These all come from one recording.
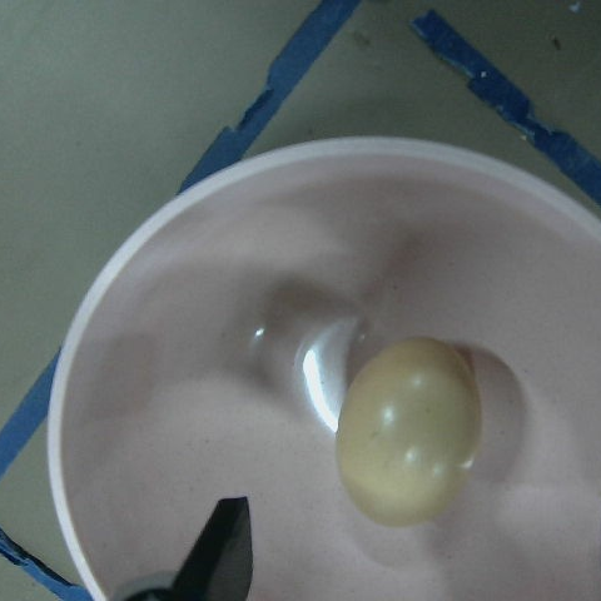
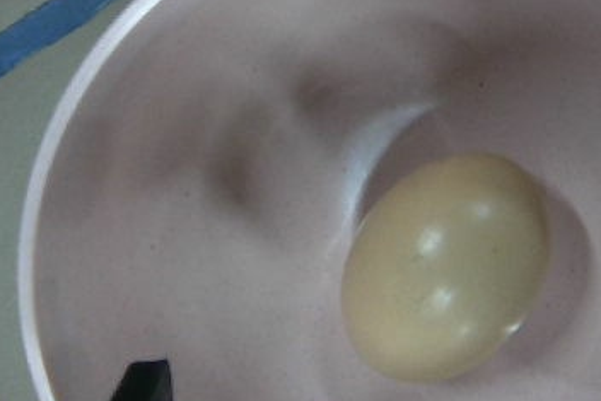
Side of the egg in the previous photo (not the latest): right.
